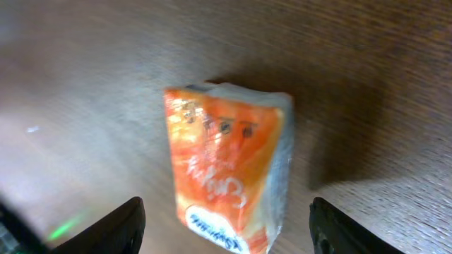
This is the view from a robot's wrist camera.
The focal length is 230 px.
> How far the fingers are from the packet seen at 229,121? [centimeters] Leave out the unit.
3.9
